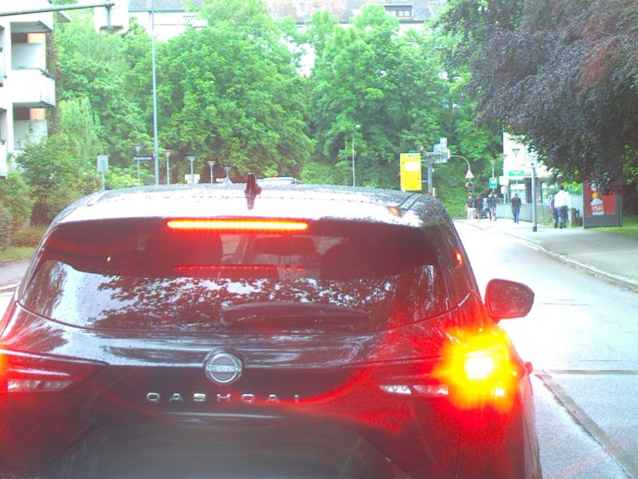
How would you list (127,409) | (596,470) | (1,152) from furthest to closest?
(1,152), (596,470), (127,409)

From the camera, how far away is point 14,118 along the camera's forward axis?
6192 centimetres

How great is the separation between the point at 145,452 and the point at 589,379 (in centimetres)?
1226

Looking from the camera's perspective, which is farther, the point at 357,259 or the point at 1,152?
the point at 1,152

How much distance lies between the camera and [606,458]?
1175cm

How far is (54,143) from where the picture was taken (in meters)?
65.1

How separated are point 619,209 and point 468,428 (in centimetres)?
6976

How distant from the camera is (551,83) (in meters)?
55.8

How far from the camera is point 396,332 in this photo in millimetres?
5148

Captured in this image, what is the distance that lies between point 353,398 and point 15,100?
58.2m

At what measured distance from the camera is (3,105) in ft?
182

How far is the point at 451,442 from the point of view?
5.16 meters

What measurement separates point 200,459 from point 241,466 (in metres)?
0.12

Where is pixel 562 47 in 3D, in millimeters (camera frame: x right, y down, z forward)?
(7552, -5892, 58120)

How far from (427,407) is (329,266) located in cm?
47

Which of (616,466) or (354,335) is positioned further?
(616,466)

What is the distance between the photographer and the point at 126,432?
5.08 m

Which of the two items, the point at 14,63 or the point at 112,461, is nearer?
the point at 112,461

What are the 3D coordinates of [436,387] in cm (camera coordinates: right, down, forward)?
(32, 40, 517)

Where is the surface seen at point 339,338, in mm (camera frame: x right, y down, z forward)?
(55, 269, 5153)

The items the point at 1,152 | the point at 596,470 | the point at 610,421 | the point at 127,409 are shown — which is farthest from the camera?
the point at 1,152

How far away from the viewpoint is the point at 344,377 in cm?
520

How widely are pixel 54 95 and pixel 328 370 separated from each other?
61.8 m
